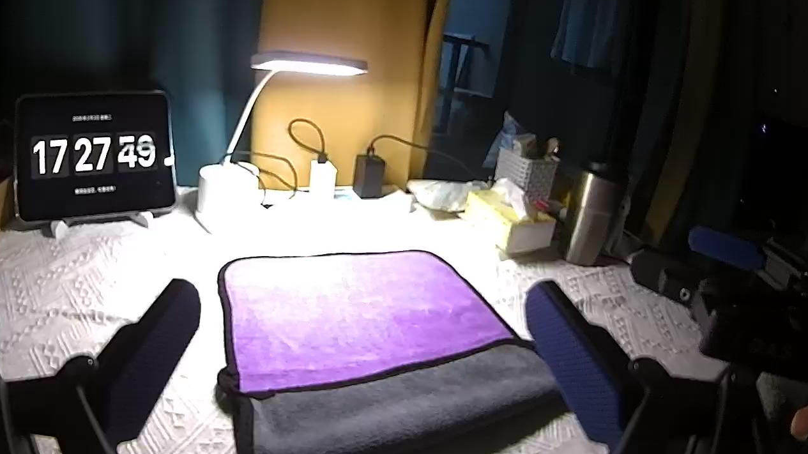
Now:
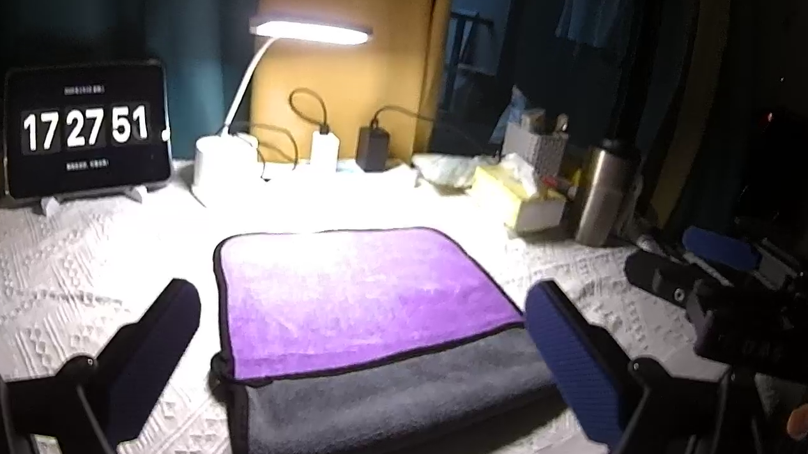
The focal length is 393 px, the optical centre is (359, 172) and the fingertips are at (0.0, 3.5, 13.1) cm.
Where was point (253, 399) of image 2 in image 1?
[258, 410]
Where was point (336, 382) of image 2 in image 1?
[335, 395]
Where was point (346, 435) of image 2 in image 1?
[344, 442]
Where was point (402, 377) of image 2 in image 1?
[397, 390]
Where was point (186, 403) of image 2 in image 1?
[195, 414]
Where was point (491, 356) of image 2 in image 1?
[482, 371]
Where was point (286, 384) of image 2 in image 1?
[288, 397]
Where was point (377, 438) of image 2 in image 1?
[373, 445]
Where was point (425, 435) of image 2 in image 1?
[418, 443]
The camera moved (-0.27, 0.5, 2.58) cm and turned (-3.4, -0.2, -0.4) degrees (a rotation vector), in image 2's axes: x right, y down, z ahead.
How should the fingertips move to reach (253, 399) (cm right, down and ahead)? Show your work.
Same point in image 1: (258, 410)
Lens distortion: too large to triangulate
Depth ≈ 23.7 cm
Right of the camera ≈ -7.5 cm
Down from the camera ≈ 16.1 cm
From the fingertips = (right, down, depth) - fingertips = (-7.5, 16.1, 23.7) - (0.0, 3.5, 13.1) = (-7.5, 12.6, 10.6) cm
Between the fingers? no
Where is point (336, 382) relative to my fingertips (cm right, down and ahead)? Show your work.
Same point in image 1: (335, 395)
Lens distortion: too large to triangulate
Depth ≈ 27.1 cm
Right of the camera ≈ -1.8 cm
Down from the camera ≈ 16.3 cm
From the fingertips = (right, down, depth) - fingertips = (-1.8, 16.3, 27.1) - (0.0, 3.5, 13.1) = (-1.8, 12.8, 14.0) cm
Between the fingers? no
